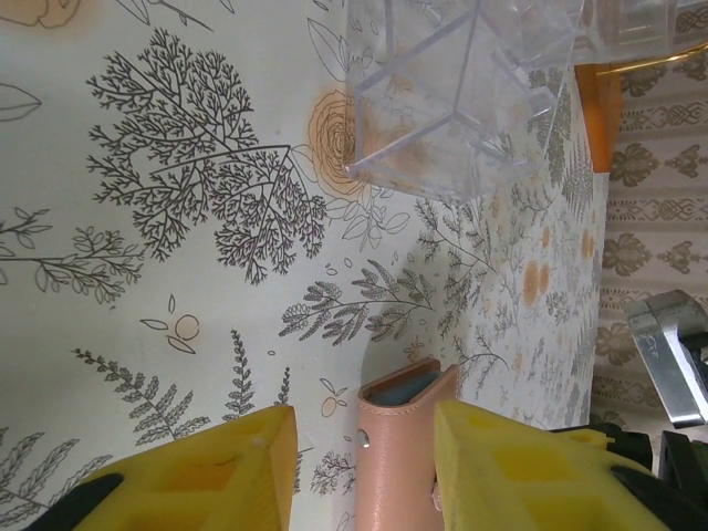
the card holder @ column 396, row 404 lateral offset from jaws ... 14 mm to the right
TCP to the card holder along tool axis ... 70 mm
